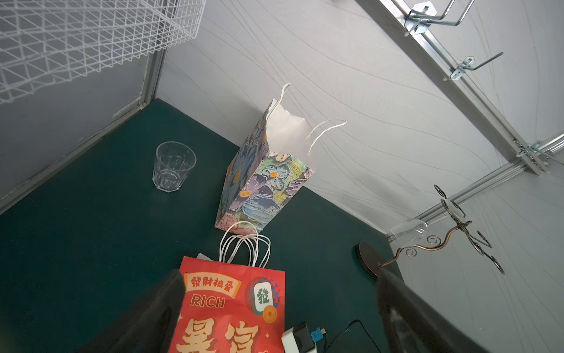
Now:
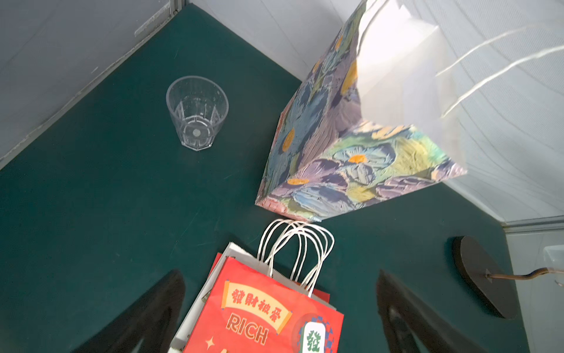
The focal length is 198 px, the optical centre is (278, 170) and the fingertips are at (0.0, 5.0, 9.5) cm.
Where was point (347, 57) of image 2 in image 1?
[263, 130]
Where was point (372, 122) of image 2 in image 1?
[273, 151]
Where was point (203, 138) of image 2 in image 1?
[173, 183]
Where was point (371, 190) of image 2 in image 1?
[284, 193]
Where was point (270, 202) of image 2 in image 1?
[227, 219]
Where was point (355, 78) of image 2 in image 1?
[266, 137]
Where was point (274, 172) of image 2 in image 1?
[229, 198]
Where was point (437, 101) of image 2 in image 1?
[306, 148]
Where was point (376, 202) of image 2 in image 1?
[288, 200]
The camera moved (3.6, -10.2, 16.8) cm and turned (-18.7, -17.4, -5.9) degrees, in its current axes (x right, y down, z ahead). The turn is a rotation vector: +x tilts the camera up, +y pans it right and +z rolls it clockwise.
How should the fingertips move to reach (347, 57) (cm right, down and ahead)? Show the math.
Same point in image 1: (263, 130)
Lens distortion: small, but non-square pixels can throw off triangulation
Depth by eye ≈ 18.4 cm
Right of the camera ≈ 6.4 cm
Down from the camera ≈ -9.9 cm
Offset = (right, down, depth) − fingertips = (6.4, -9.9, 18.4) − (0.0, 5.0, 9.5) = (6.4, -14.9, 8.9) cm
Would closing now pinch that exact spot? no
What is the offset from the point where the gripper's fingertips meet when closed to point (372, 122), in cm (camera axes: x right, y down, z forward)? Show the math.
Same point in image 1: (273, 151)
Lens distortion: small
With the camera's turn undone = (273, 151) rotated by (18.7, 17.4, 5.9) degrees = (344, 81)
Shift in y = 81 − 122 = -41 px
Pixels from centre = 81 − 170 = -89 px
Depth = (focal length × move down − pixels from centre × move ahead) ÷ shift = (198 × (-10.2) − (-89) × 16.8) ÷ (-41) = (-2019.6 − (-1495.2)) ÷ (-41) = -524.4 ÷ (-41) = 12.8 cm
Right of the camera ≈ 6.0 cm
Down from the camera ≈ -2.9 cm
Offset = (right, down, depth) − fingertips = (6.0, -2.9, 12.8) − (0.0, 5.0, 9.5) = (6.0, -7.9, 3.3) cm
Would closing now pinch that exact spot? no
